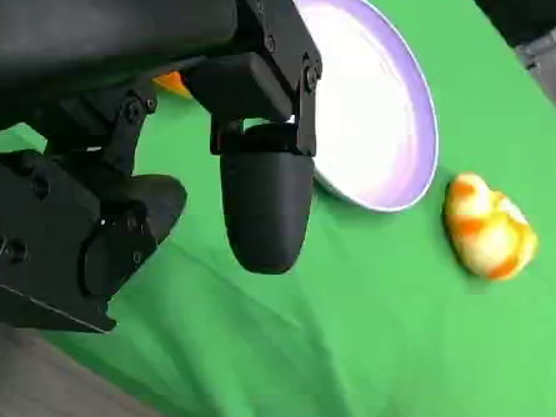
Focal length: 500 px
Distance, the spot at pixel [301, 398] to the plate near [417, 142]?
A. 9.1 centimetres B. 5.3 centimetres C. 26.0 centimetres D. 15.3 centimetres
C
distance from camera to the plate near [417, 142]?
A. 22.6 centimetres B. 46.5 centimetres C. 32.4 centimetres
B
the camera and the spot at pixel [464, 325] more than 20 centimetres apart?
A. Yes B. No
A
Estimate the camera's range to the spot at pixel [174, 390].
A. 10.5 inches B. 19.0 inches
A
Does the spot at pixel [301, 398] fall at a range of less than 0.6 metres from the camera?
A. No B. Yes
B
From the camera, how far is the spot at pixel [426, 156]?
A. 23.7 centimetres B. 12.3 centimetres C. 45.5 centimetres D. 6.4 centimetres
C
